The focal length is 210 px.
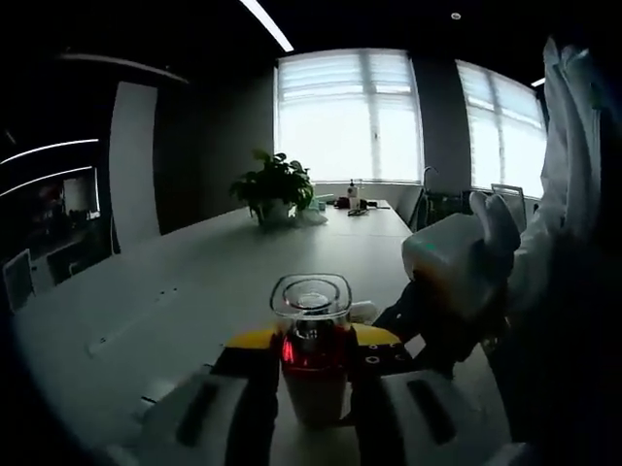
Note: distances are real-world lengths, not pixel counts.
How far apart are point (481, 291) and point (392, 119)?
2.54 meters

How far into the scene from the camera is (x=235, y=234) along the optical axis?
819 mm

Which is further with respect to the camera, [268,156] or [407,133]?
[407,133]

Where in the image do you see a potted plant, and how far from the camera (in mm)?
[274,186], 865 mm

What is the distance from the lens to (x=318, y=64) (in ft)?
6.63

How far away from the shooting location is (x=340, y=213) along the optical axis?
1.18 meters

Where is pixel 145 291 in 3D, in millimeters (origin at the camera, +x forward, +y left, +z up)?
(355, 410, -141)

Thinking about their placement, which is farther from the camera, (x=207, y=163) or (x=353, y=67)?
(x=207, y=163)

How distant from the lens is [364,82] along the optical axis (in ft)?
6.49

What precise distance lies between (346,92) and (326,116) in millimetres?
413

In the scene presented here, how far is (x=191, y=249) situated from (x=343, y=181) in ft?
6.59

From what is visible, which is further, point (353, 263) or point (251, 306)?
point (353, 263)

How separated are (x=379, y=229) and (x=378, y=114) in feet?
6.42

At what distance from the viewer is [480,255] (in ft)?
0.27

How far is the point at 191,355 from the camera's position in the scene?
21.2 cm

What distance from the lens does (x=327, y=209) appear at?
4.340ft

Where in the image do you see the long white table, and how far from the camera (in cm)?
[194,282], 42.3 cm

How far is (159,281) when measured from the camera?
41.3 centimetres

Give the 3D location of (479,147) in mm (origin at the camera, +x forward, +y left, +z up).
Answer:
(1789, -2080, 1091)
